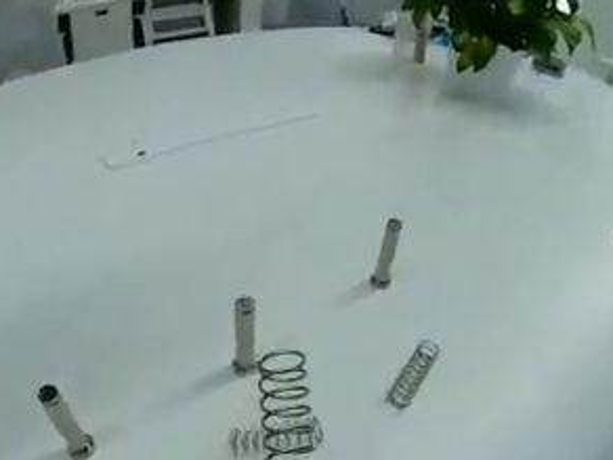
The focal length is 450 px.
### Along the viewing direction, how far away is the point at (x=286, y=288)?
13.2 inches

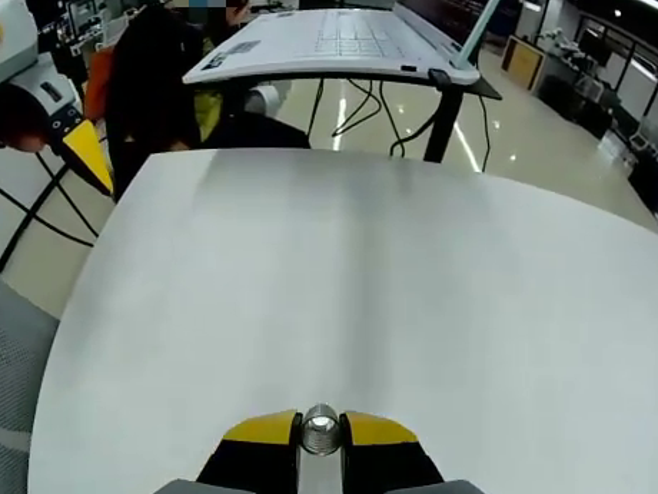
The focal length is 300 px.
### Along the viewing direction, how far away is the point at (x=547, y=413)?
7.2 inches

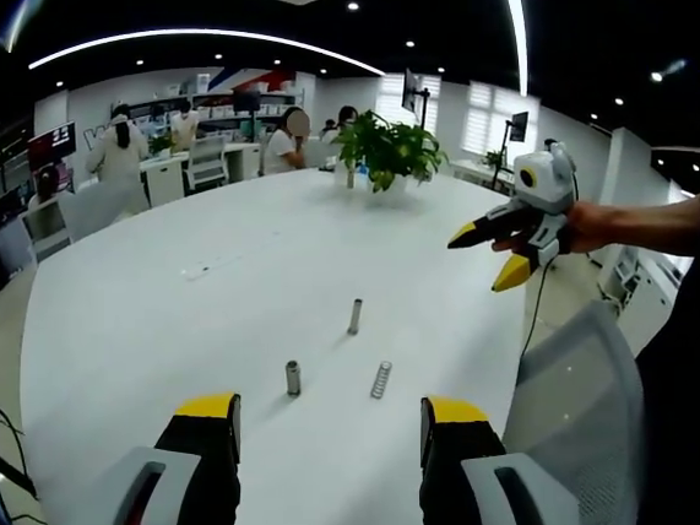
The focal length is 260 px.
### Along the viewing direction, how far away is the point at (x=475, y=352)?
13.9 inches

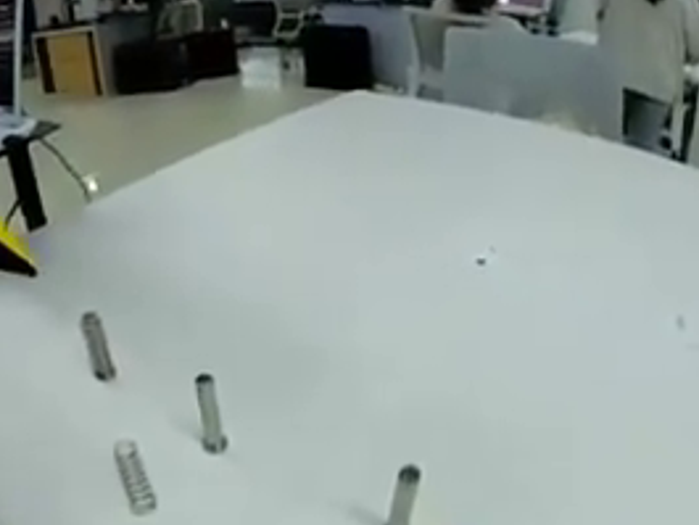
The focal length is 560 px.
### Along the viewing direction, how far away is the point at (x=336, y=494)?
12.4 inches

